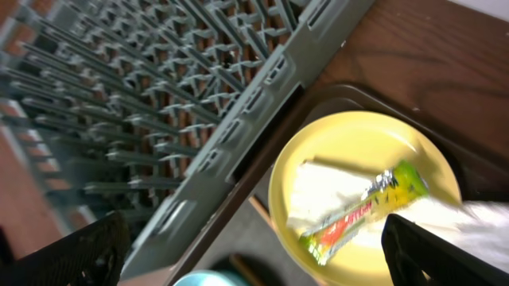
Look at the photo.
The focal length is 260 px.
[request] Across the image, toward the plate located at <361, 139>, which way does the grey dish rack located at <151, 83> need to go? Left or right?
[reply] Right
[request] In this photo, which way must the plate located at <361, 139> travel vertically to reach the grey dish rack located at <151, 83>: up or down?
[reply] Up
